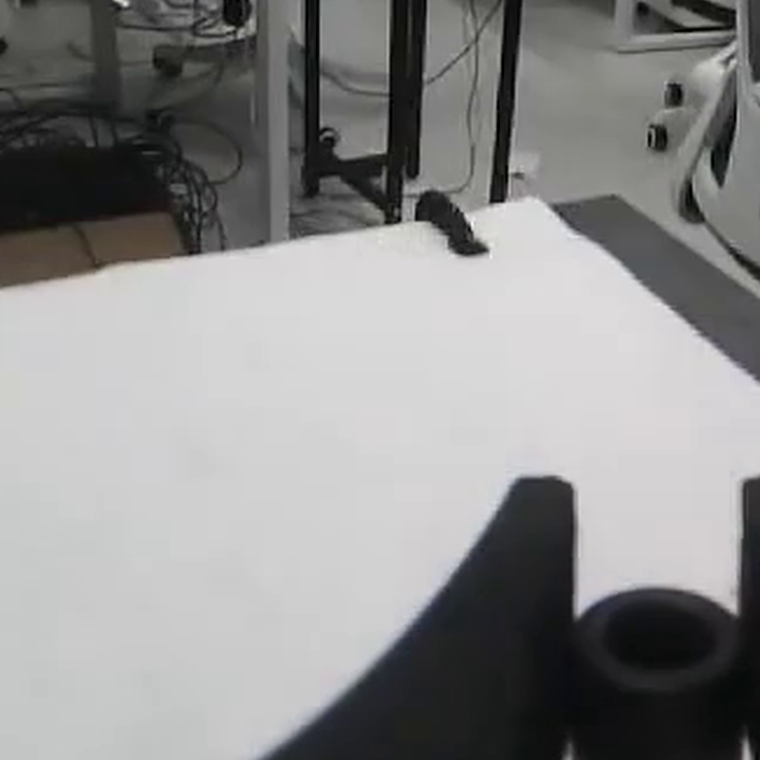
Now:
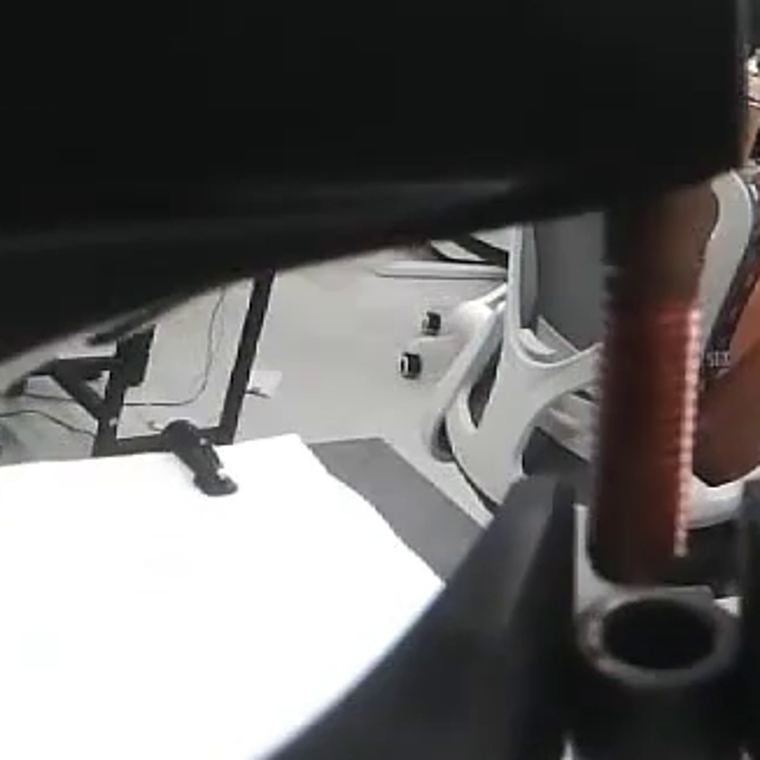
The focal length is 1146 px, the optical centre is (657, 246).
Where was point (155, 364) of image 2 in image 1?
[426, 157]
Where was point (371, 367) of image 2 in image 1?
[620, 141]
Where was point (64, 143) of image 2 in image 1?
moved
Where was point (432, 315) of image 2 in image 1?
[673, 86]
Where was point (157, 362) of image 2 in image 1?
[427, 154]
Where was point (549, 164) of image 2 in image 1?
moved
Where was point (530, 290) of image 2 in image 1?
out of view
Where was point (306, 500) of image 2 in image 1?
[551, 256]
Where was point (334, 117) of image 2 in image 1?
moved
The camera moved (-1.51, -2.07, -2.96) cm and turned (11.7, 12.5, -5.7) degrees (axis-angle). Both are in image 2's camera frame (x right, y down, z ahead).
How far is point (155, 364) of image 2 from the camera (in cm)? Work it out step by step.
Match in image 1: (426, 157)
Lens distortion: small
Corrected for the turn = (426, 157) rotated by (-11.7, -12.5, 5.7) degrees = (147, 357)
Shift in x = 147 − 155 = -8 px, too small to triangulate
Depth ≈ 247.0 cm
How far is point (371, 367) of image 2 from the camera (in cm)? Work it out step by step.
Match in image 1: (620, 141)
Lens distortion: small
Corrected for the turn = (620, 141) rotated by (-11.7, -12.5, 5.7) degrees = (362, 361)
Shift in x = 362 − 371 = -9 px, too small to triangulate
Depth ≈ 286.4 cm
